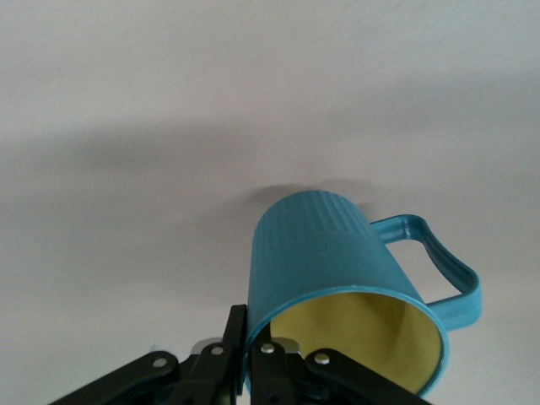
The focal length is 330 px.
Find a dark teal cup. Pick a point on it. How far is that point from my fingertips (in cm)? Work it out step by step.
Where the fingertips would meet: at (250, 322), depth ~ 16.4 cm
Dark teal cup: at (329, 286), depth ~ 12.6 cm
Ahead = object depth - fingertip depth = 12.6 - 16.4 = -3.8 cm
Right of the fingertips ~ 3.3 cm
Down from the fingertips ~ -2.8 cm
Total distance = sqrt(ahead**2 + right**2 + down**2) = sqrt((-3.8)**2 + 3.3**2 + (-2.8)**2) = 5.8 cm
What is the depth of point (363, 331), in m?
0.193
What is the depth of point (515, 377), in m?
0.300
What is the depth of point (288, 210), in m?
0.197
